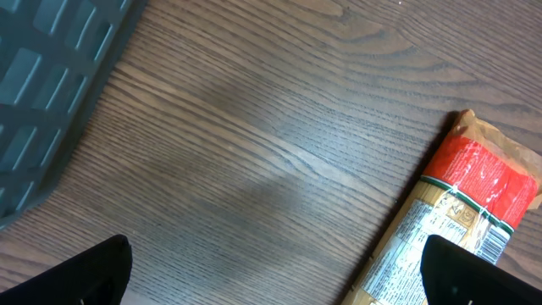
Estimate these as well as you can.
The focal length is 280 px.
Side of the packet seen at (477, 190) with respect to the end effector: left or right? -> Right.
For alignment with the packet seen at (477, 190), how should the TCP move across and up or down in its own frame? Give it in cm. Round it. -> Right by 15 cm, down by 4 cm.
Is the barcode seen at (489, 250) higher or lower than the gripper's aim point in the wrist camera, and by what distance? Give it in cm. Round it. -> Down by 9 cm.
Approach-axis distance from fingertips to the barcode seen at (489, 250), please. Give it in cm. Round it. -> 8 cm.
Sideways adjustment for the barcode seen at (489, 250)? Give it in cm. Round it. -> Right by 17 cm.
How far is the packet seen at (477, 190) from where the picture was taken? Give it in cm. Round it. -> 20 cm.
